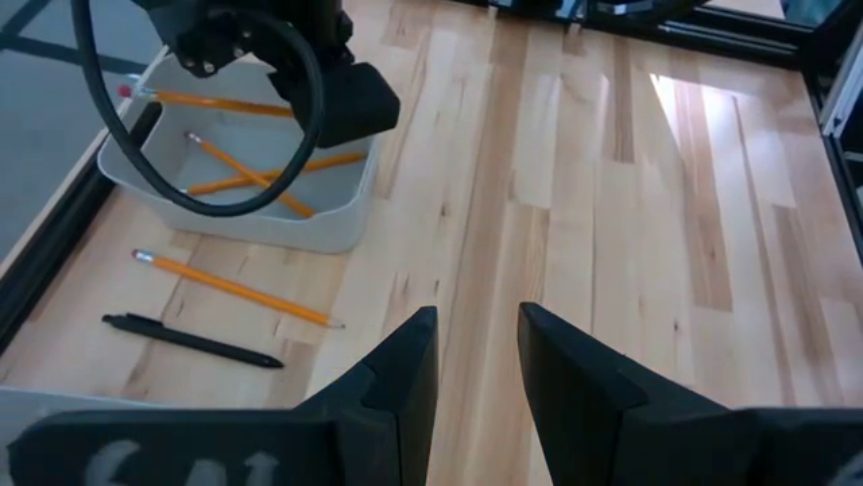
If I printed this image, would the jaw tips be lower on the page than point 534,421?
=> No.
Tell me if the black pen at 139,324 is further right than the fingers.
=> no
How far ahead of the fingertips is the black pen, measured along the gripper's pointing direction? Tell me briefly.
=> Approx. 19.9 cm.
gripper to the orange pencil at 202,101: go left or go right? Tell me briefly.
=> It's left for the orange pencil at 202,101.
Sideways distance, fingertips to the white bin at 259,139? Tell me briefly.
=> From here, 18.7 cm to the left.
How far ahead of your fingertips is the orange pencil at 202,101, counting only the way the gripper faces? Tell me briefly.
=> Looks like 28.2 cm.
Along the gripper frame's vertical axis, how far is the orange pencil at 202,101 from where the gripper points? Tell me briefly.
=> Just 4.6 cm up.
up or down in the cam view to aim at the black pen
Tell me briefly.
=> The answer is down.
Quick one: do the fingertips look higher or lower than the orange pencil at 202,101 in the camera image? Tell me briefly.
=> In the camera image, the fingertips appear lower than the orange pencil at 202,101.
